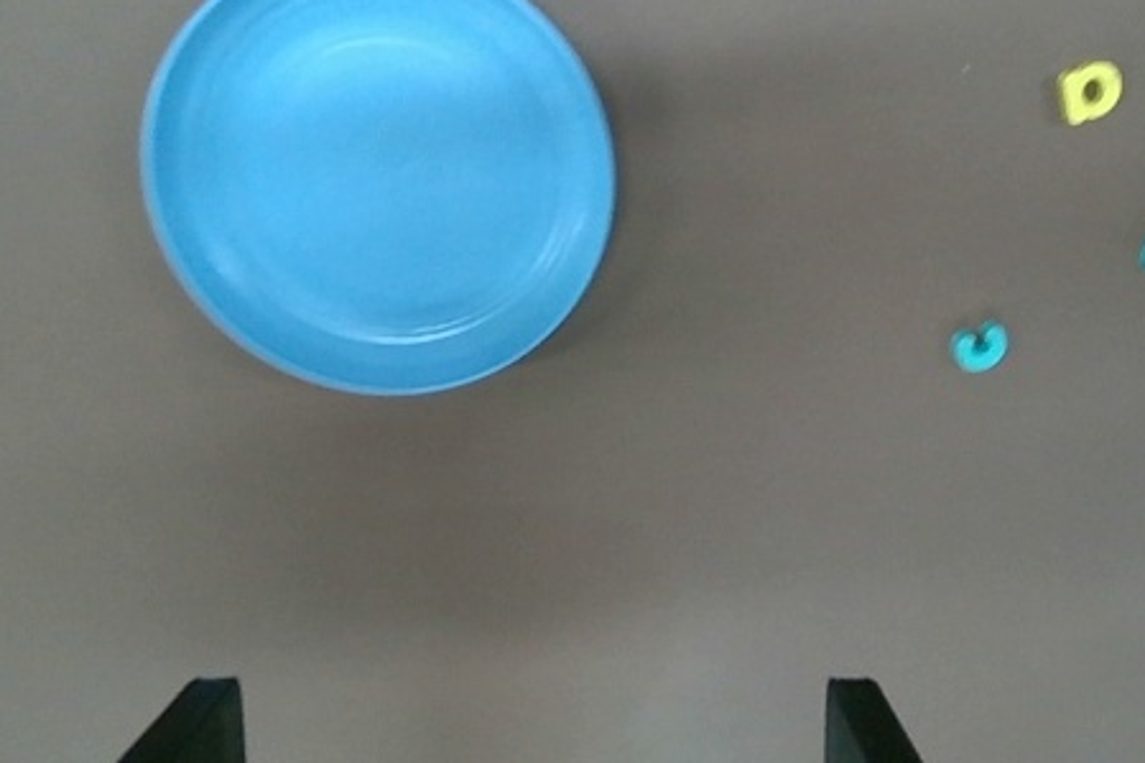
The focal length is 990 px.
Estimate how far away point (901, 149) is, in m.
0.455
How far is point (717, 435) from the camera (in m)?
0.506
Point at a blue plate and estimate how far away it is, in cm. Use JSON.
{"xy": [378, 159], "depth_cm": 43.5}
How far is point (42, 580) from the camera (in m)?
0.510
